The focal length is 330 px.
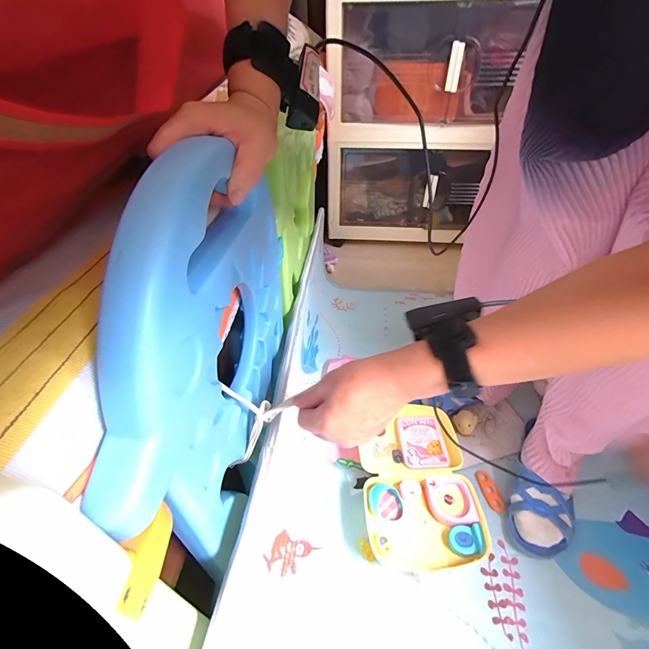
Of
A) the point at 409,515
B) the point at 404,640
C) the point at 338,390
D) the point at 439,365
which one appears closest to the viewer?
the point at 439,365

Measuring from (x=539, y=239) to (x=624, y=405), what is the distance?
0.943 feet

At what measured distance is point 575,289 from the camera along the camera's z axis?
0.740 feet

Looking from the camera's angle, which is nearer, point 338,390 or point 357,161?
point 338,390

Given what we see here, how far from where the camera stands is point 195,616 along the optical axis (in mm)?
296

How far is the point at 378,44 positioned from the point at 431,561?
4.055 ft

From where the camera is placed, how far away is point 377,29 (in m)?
0.91

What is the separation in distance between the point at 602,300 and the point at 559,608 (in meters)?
0.56

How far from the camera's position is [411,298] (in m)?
1.03

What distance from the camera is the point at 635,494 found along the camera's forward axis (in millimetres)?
620

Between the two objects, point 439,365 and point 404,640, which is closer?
point 439,365

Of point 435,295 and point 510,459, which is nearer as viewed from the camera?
point 510,459

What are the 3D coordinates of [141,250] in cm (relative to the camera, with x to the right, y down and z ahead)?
(-10.2, -4.1, 18.4)

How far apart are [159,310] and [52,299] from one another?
0.09m

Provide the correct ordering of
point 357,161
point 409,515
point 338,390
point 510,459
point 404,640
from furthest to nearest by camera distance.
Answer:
1. point 357,161
2. point 510,459
3. point 409,515
4. point 404,640
5. point 338,390

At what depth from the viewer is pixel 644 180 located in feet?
1.44

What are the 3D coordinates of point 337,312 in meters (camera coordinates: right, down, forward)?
(0.040, -0.035, 0.994)

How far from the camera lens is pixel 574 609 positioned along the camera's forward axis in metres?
0.50

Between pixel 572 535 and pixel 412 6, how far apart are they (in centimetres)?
125.3

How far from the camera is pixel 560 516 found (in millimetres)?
572

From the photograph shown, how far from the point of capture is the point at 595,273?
225 millimetres

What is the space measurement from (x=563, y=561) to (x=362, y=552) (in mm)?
330

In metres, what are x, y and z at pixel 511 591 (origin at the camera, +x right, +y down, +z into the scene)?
(0.292, 0.417, 0.513)
